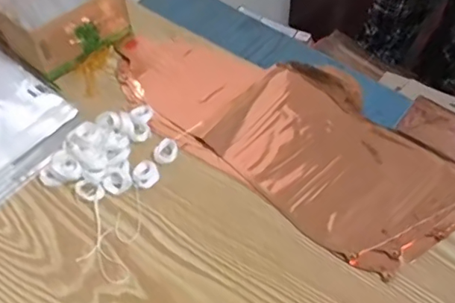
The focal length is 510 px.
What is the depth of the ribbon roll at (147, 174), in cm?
52.1
